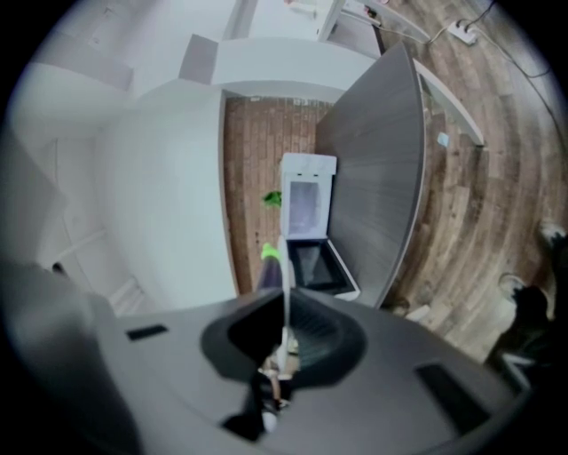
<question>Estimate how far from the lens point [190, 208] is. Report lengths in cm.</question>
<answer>83.2 centimeters.</answer>
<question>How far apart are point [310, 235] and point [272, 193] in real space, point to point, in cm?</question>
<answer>29.8 centimeters.</answer>
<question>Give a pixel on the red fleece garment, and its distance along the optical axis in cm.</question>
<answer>No red fleece garment in view.</answer>
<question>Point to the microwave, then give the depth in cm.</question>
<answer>[309, 206], 88.2 centimeters</answer>
